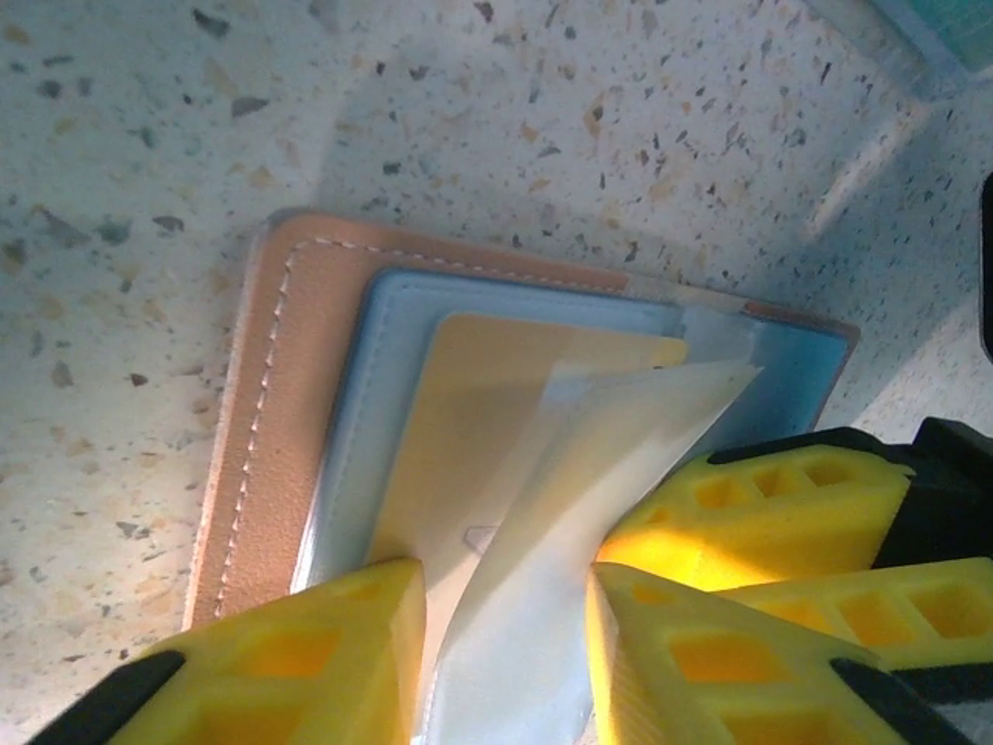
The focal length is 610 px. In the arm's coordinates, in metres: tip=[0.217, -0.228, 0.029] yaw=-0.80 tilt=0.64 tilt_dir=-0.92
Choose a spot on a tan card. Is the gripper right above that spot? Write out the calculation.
Tan card: pixel (450, 418)
Where the gripper would land: (465, 549)
Offset right in the image ≈ 0.000 m
Offset up in the image ≈ 0.027 m
Image right, in the arm's axes = (cos(yaw), sin(yaw)) = (cos(-0.80), sin(-0.80)) = (0.697, -0.717)
Image up, in the arm's axes = (-sin(yaw), cos(yaw)) = (0.717, 0.697)
Move = offset right * image right + offset up * image up = 0.000 * (0.697, -0.717) + 0.027 * (0.717, 0.697) = (0.019, 0.019) m
Target = tip + move = (0.217, -0.228) + (0.019, 0.019) = (0.236, -0.209) m
Length of the move = sqrt(0.019^2 + 0.019^2) = 0.027 m
Lined up (within 0.02 m)? 0.027 >= 0.02, so no
